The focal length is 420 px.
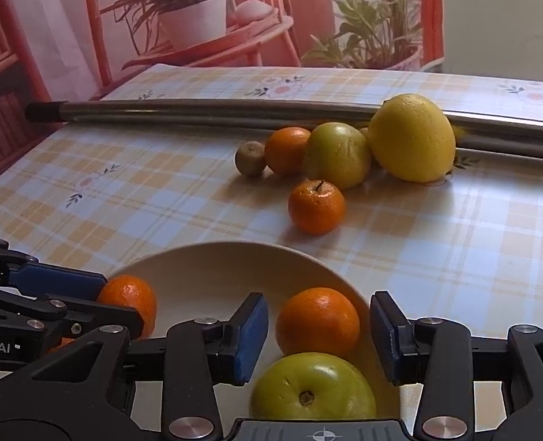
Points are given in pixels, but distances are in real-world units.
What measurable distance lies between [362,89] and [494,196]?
21.0 centimetres

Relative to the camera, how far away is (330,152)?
0.892ft

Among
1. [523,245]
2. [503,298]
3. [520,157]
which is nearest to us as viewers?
[503,298]

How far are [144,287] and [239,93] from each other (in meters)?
0.316

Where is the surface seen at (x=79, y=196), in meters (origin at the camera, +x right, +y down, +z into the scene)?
(-0.184, -0.021, 0.384)

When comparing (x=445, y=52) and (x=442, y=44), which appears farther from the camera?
(x=445, y=52)

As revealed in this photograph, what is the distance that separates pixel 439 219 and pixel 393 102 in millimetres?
80

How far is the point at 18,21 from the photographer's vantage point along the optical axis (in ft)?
1.937

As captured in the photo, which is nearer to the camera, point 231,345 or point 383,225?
point 231,345

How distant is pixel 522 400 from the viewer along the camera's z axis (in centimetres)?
6.4

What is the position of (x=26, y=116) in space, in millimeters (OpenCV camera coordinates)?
(-417, -168, 627)

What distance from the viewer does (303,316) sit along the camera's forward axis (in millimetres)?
176

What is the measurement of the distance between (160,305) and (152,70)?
21.31 inches

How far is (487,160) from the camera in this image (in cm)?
27.9

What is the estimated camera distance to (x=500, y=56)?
44.61 inches

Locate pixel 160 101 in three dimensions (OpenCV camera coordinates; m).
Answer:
(-0.122, -0.127, 0.446)

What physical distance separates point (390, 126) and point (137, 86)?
462 millimetres

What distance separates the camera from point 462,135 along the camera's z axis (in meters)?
0.283

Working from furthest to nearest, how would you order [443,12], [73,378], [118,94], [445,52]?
[445,52] → [443,12] → [118,94] → [73,378]

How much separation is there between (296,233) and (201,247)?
64mm

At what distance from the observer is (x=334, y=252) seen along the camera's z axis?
0.252 m

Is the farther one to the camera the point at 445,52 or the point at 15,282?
the point at 445,52

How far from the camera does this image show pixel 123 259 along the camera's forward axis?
296 millimetres
